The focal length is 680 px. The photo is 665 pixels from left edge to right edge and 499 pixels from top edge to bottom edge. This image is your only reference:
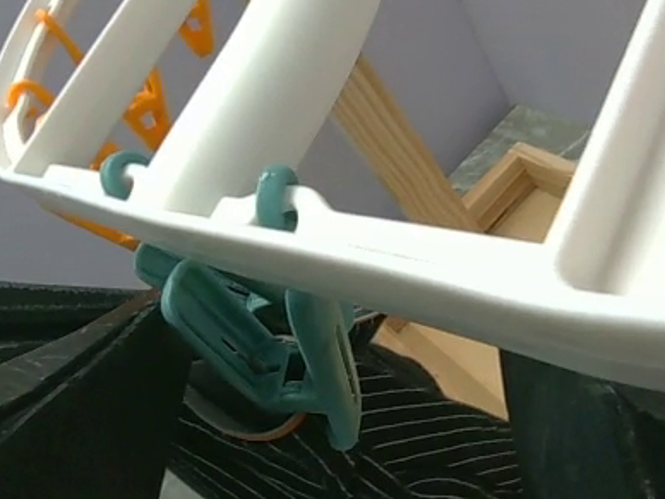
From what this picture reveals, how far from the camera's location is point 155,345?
126mm

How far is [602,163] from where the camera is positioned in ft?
0.23

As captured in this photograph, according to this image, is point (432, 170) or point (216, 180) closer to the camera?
point (216, 180)

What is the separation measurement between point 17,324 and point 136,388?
0.05 m

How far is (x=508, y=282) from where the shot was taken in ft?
0.23

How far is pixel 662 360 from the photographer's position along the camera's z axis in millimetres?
64

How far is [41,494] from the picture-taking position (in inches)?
3.35

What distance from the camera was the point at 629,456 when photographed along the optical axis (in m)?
0.07

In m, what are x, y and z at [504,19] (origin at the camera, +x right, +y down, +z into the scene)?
(0.177, -0.236, 0.671)

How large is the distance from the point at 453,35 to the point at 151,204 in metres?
0.66

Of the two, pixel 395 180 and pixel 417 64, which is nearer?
pixel 395 180

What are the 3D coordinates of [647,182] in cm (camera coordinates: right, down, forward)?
(3.4, -0.7, 7.1)

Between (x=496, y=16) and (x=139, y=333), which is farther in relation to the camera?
(x=496, y=16)

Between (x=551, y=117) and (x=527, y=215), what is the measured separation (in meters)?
0.15

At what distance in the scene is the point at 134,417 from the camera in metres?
0.12

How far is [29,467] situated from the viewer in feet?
0.27

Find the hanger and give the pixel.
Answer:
(491, 294)
